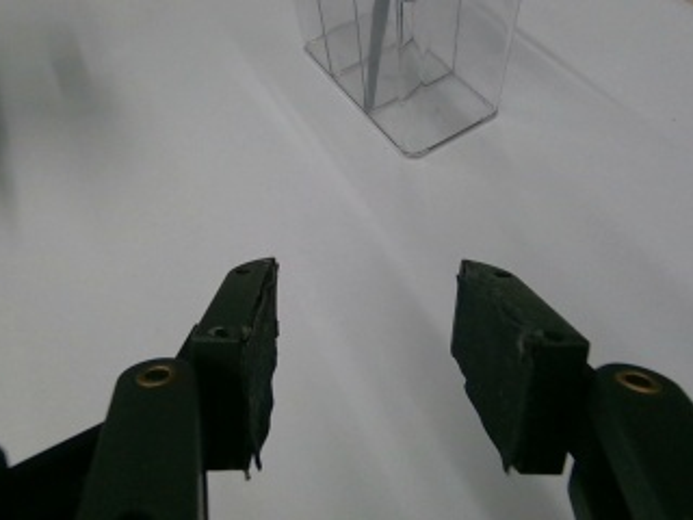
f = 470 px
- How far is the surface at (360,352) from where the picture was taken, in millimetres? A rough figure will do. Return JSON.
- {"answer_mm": 200}
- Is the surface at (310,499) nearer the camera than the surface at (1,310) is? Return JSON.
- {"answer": true}
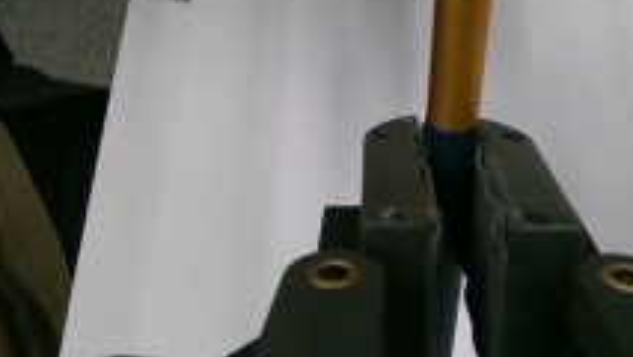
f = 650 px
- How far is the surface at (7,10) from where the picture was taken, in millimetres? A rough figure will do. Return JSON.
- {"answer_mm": 1160}
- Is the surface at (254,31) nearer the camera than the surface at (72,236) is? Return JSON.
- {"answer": true}
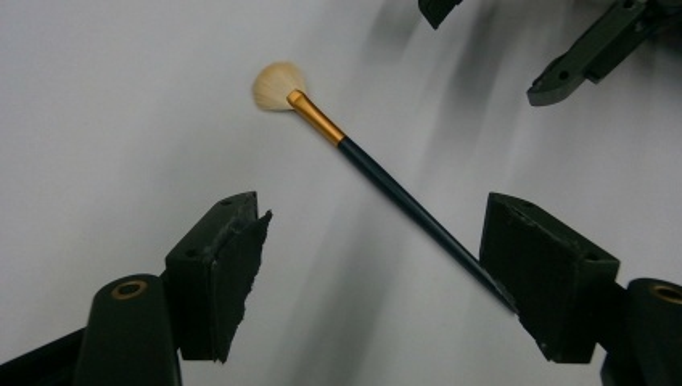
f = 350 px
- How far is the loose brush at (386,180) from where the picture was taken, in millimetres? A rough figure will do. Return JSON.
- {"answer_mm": 161}
